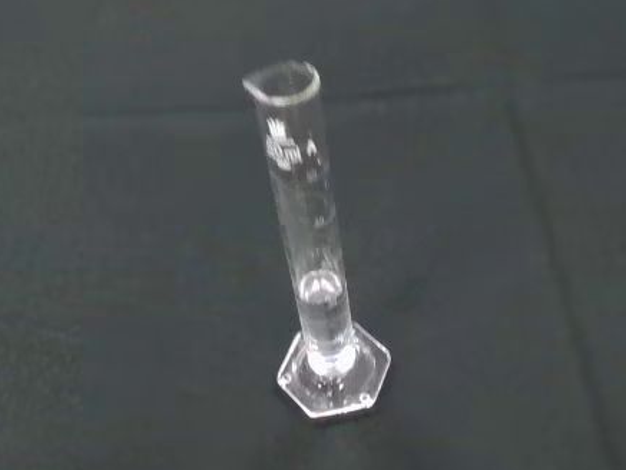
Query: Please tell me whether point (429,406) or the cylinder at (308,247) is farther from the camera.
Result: It's point (429,406).
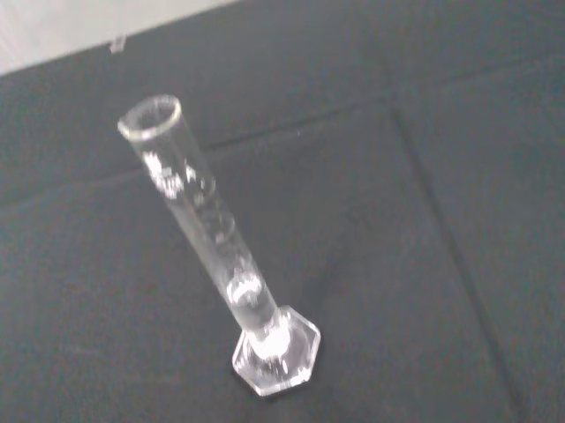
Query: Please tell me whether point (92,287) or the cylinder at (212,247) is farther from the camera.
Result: It's point (92,287).
